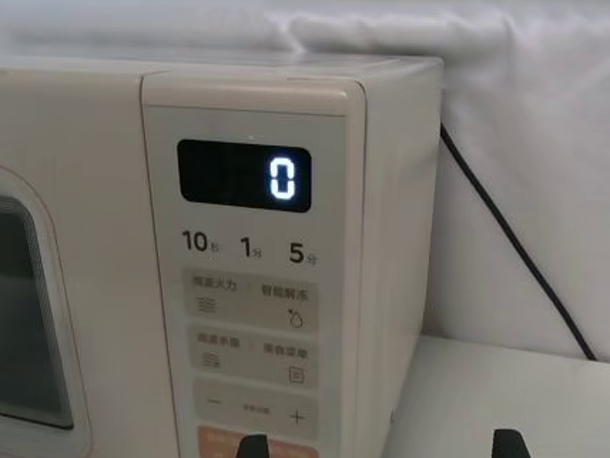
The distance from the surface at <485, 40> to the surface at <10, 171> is 34 centimetres.
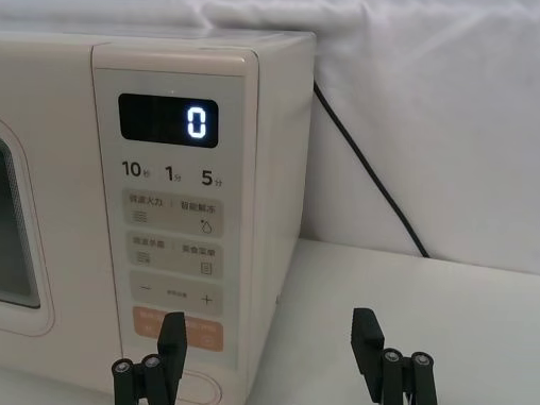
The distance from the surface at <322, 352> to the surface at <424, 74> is 29 centimetres.
